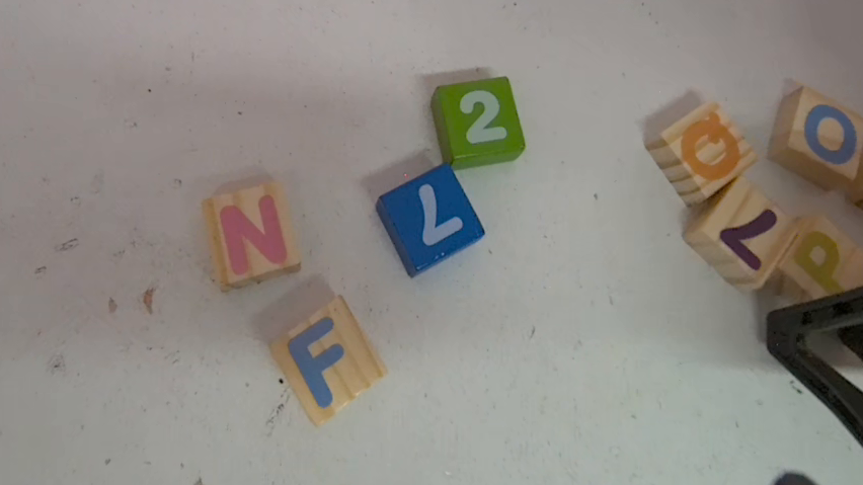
What's the depth of the block at (432, 223) in this frame?
(A) 24.6 cm (B) 53.0 cm
(A)
Is the block at (432, 223)'s width under 7.2 cm?
(A) No (B) Yes
(B)
